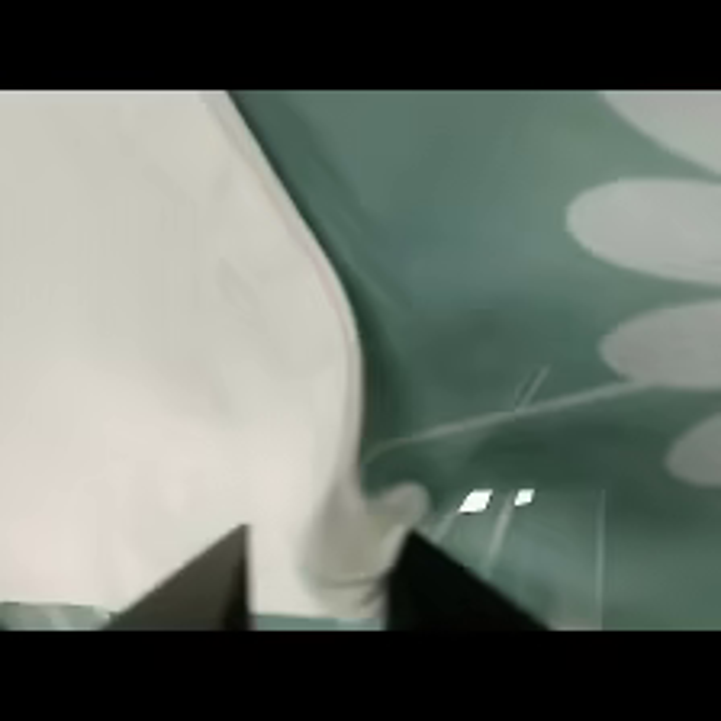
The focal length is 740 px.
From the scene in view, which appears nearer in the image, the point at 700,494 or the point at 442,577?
the point at 700,494

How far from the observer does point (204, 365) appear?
0.569 feet

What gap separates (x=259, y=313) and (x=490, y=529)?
7.0cm

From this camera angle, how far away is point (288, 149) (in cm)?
13.5

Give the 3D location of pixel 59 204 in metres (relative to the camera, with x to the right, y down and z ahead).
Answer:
(-0.059, -0.046, 0.171)

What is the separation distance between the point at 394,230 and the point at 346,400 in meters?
0.04

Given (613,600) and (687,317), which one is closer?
(687,317)

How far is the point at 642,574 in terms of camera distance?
0.481 feet

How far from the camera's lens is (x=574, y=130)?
10.5cm

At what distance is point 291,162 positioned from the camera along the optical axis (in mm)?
135

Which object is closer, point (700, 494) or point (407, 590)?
point (700, 494)

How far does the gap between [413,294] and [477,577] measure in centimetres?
6.3

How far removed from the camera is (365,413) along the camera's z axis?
0.529ft

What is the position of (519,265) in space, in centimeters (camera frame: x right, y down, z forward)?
(3.4, -2.3, 12.2)

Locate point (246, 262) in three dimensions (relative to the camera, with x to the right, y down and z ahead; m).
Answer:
(-0.014, -0.029, 0.151)

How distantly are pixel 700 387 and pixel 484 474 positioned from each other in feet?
0.16

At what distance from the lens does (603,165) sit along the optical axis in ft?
0.35

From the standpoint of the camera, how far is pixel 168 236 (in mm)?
158

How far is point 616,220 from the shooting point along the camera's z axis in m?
0.11

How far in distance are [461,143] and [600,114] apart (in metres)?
0.02
